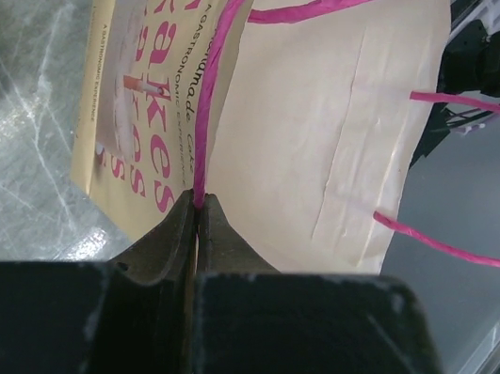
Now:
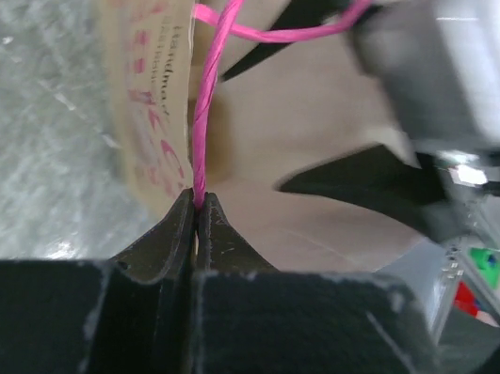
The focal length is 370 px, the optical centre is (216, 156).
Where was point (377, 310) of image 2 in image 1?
on the gripper
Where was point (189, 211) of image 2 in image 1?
on the gripper
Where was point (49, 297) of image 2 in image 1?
on the gripper
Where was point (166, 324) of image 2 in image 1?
on the gripper
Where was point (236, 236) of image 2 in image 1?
on the gripper
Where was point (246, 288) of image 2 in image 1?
on the gripper
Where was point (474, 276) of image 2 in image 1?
out of view
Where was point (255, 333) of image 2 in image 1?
on the gripper
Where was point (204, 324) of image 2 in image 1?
on the gripper
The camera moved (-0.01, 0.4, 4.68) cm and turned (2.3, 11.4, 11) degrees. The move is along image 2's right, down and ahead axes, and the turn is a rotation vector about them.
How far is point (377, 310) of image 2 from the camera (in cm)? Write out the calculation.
In image 1: it moves with the camera, so can't triangulate
Depth by eye ~ 3.2 cm
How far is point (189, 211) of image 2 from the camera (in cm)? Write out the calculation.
In image 1: it moves with the camera, so can't triangulate
Depth by eye ~ 11.9 cm
